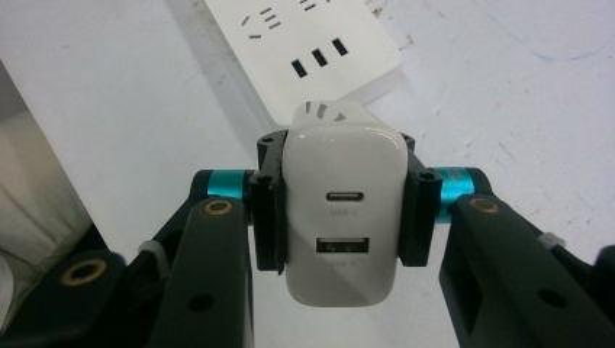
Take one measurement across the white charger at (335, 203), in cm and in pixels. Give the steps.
True span: about 3.2 cm
Endpoints: (286, 203), (401, 203)
Apparent span = 401 - 286 = 115 px
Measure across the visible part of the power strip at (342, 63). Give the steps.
True span: about 9.5 cm
Endpoints: (240, 63), (399, 63)
Apparent span = 399 - 240 = 159 px
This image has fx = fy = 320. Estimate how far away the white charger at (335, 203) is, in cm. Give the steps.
Depth = focal length * true span / apparent span = 320 * 3.2 / 115 = 8.9 cm
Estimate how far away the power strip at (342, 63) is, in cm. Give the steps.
Depth = focal length * true span / apparent span = 320 * 9.5 / 159 = 19.1 cm
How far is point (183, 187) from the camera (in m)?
0.206
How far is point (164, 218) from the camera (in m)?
0.201
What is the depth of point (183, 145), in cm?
21.3
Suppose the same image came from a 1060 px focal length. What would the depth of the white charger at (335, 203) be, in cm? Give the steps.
Depth = focal length * true span / apparent span = 1060 * 3.2 / 115 = 29.5 cm
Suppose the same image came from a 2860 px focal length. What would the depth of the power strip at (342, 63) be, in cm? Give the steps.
Depth = focal length * true span / apparent span = 2860 * 9.5 / 159 = 170.9 cm
